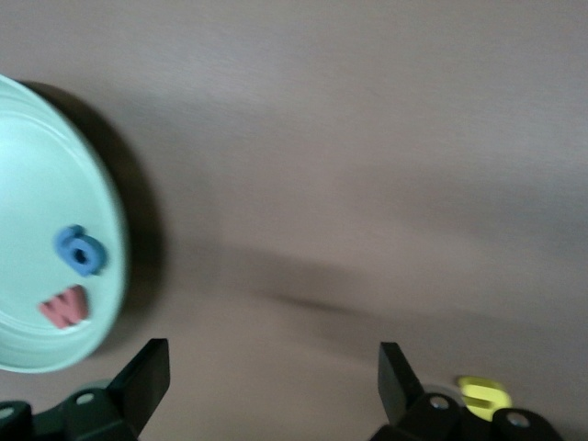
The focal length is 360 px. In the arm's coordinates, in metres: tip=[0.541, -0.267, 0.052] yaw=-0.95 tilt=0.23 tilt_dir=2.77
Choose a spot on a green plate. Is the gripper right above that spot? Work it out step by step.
Green plate: at (56, 184)
Where the gripper would land: (298, 304)
Offset right in the image ≈ -0.159 m
Offset up in the image ≈ 0.075 m
Image right, in the arm's axes = (cos(yaw), sin(yaw)) = (cos(-0.95), sin(-0.95)) = (0.582, -0.813)
Image up, in the arm's axes = (-sin(yaw), cos(yaw)) = (0.813, 0.582)
Move = offset right · image right + offset up · image up = -0.159 · (0.582, -0.813) + 0.075 · (0.813, 0.582) = (-0.032, 0.173) m
Goal = tip + move = (0.541, -0.267) + (-0.032, 0.173) = (0.509, -0.094) m
Length of the move = √((-0.032)² + 0.173²) = 0.176 m
Lined up (within 0.02 m)? 0.176 ≥ 0.02, so no
